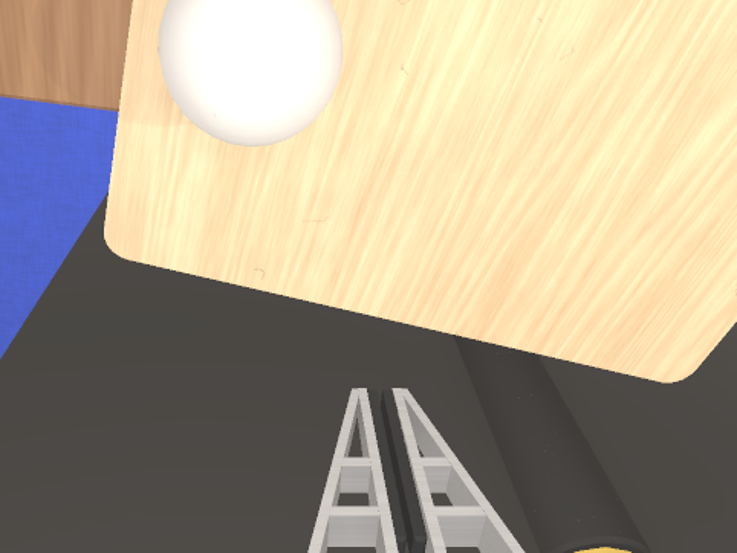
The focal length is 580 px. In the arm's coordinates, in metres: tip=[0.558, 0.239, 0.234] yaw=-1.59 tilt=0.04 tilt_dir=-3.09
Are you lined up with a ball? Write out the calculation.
Ball: at (251, 48)
Going straight down, the gripper lands at: (330, 149)
Error right in the image ≈ -0.031 m
Error up in the image ≈ 0.056 m
Image right, in the arm's axes = (cos(yaw), sin(yaw)) = (cos(-1.59), sin(-1.59)) = (-0.019, -1.000)
Image up, in the arm's axes = (-sin(yaw), cos(yaw)) = (1.000, -0.019)
Move = error right × image right + error up × image up = -0.031 × (-0.019, -1.000) + 0.056 × (1.000, -0.019) = (0.057, 0.030) m
Target = tip + move = (0.558, 0.239) + (0.057, 0.030) = (0.615, 0.269) m
Length of the move = √(0.057² + 0.030²) = 0.064 m
Lined up (within 0.02 m)? 0.064 ≥ 0.02, so no
